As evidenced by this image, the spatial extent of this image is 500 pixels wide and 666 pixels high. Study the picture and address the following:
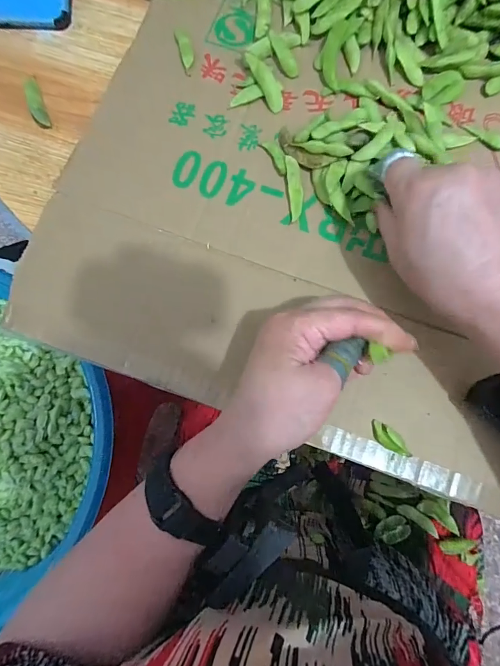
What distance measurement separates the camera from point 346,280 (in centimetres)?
29.9

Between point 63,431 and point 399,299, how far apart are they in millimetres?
385

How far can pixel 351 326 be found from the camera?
8.89 inches

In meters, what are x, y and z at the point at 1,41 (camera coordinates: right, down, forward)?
(-0.221, -0.260, 0.338)

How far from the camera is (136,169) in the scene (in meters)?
0.31

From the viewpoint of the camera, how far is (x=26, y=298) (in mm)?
291

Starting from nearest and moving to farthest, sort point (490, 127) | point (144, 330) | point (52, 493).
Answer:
point (144, 330) < point (490, 127) < point (52, 493)

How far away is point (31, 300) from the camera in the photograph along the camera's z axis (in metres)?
0.29

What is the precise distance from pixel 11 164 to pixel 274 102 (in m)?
0.23

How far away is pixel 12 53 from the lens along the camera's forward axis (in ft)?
1.10

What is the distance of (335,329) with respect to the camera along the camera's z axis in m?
0.23

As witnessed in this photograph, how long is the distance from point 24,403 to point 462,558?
20.64 inches

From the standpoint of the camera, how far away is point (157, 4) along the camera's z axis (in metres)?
0.34

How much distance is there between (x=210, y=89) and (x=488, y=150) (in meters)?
0.24

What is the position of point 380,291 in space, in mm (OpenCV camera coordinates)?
(101, -33, 296)

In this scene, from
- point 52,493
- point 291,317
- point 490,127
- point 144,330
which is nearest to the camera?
point 291,317

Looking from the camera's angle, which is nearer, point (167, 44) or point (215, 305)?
point (215, 305)

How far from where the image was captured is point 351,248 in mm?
304

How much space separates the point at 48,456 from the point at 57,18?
432 millimetres

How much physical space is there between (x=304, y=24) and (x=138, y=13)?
5.98 inches

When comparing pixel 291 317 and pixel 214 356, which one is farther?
pixel 214 356

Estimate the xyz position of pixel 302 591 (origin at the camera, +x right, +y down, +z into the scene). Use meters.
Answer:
(0.042, 0.208, 0.306)

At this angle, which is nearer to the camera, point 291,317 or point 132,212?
point 291,317
